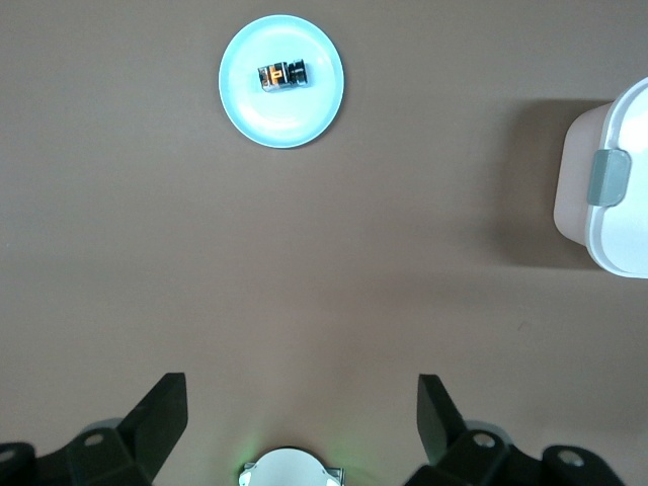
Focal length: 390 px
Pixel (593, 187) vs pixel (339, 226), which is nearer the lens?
pixel (593, 187)
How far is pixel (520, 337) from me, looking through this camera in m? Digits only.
0.66
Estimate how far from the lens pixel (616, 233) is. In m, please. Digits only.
0.46
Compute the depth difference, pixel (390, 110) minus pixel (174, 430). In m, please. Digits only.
0.45
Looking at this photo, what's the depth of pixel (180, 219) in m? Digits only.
0.64
